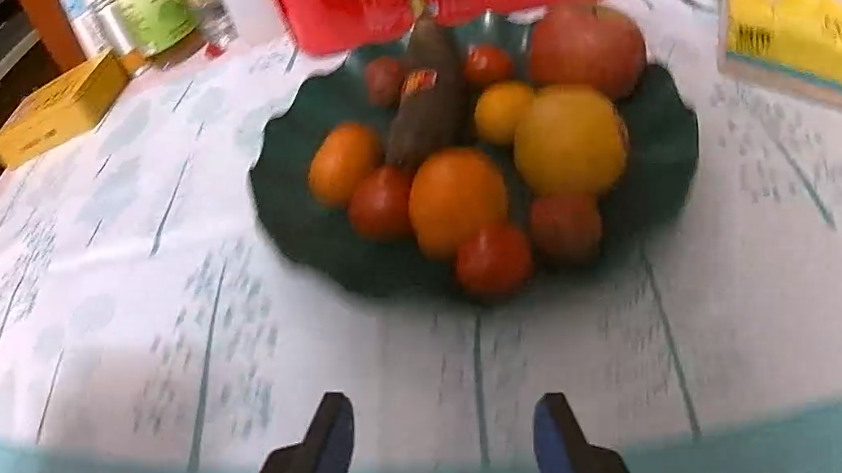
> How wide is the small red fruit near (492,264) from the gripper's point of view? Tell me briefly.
The small red fruit near (492,264) is roughly 29 millimeters across.
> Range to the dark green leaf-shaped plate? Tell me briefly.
From the lens, the dark green leaf-shaped plate is about 234 millimeters away.
